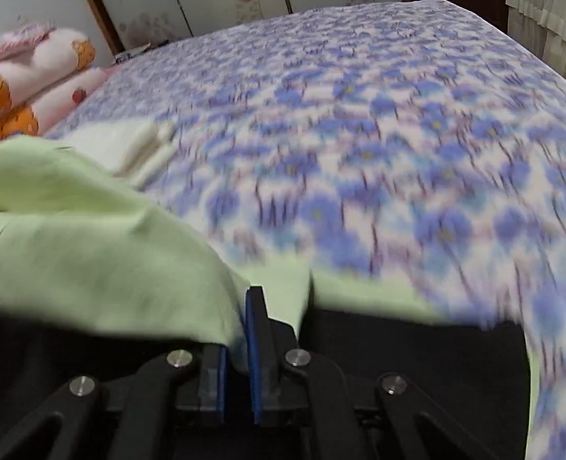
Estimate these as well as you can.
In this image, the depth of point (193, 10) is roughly 165.6 cm.
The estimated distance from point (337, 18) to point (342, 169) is 86.3 cm.
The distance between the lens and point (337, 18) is 89.5 cm.
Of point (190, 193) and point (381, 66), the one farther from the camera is point (381, 66).
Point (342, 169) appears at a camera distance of 34.0 cm.
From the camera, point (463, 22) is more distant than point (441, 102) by 24.1 cm.
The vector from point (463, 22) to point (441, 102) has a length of 53.5 cm.
